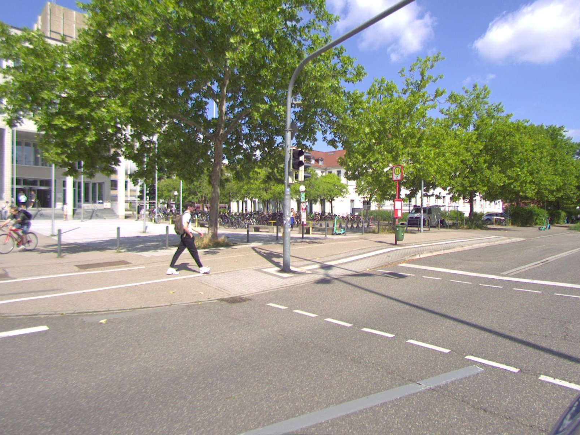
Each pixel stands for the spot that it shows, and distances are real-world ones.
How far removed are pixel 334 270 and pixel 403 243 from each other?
604 cm

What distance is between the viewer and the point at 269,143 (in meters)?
16.6

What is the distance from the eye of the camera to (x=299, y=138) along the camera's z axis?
1510cm

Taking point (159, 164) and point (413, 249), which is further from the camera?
point (159, 164)

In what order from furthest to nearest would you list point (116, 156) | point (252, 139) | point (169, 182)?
point (169, 182), point (252, 139), point (116, 156)

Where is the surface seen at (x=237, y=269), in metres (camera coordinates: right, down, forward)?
(-1.36, 1.32, 9.53)

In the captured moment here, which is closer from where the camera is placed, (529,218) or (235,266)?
(235,266)

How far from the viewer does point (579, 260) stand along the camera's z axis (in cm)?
1202

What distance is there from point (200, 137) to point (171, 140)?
2.11 metres

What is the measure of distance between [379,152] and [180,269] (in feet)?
45.9

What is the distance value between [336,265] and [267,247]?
355cm

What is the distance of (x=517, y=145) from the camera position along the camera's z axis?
95.9ft

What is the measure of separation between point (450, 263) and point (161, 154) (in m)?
11.6

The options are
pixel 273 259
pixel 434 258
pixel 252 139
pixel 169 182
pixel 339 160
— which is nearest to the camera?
pixel 273 259

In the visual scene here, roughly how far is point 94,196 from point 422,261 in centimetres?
4790

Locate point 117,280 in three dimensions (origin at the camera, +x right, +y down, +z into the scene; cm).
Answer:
(-376, 132, 801)

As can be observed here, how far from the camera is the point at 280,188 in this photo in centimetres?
3042

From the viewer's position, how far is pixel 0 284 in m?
7.45

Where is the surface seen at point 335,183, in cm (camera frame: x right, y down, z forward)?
(602, -432, 4695)

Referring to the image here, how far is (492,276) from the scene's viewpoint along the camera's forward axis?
9016mm

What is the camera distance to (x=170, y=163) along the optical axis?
50.1 ft

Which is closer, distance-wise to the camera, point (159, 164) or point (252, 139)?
point (159, 164)

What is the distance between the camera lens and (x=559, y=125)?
48.2 meters
